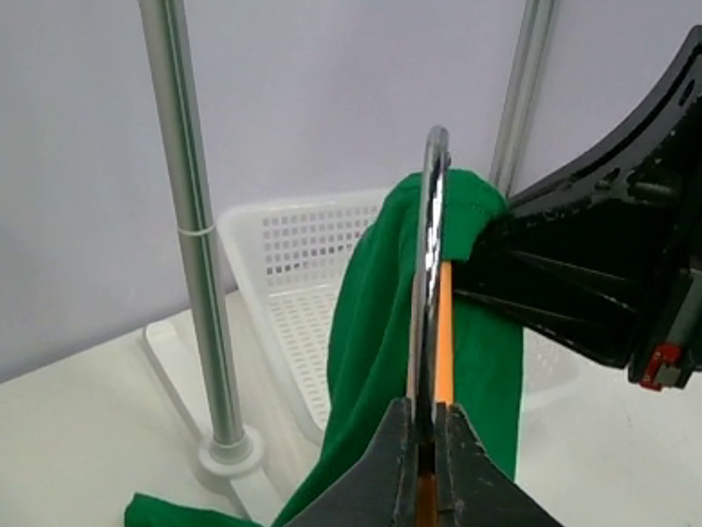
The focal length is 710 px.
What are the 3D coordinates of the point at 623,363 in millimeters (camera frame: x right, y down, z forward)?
(93, 34, 229)

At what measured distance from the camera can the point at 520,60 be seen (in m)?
0.94

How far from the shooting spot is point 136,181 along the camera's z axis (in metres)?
0.68

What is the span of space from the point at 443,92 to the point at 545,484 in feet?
1.63

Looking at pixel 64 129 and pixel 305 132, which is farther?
pixel 305 132

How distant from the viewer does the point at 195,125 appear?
42.4 cm

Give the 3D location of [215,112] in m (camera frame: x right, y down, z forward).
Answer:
(-0.124, -0.139, 0.696)

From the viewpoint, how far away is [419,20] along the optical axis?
0.80m

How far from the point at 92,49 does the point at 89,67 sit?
0.01 m

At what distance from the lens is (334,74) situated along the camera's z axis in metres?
0.77

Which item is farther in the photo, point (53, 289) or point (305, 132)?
point (305, 132)

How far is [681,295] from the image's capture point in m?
0.20

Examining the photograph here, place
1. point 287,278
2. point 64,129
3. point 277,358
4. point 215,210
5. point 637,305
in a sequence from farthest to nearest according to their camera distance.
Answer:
point 287,278 → point 215,210 → point 277,358 → point 64,129 → point 637,305

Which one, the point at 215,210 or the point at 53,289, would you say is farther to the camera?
the point at 215,210

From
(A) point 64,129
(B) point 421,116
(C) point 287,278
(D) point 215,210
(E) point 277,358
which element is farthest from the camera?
(B) point 421,116

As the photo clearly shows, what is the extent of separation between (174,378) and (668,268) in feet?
1.81

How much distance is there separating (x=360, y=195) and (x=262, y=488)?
1.179 feet

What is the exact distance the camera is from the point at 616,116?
0.88 m

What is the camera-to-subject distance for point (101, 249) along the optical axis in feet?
2.27

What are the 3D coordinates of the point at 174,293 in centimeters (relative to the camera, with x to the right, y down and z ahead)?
(-18.5, 3.3, 77.4)

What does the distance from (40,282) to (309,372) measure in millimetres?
256

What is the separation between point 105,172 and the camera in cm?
65.5
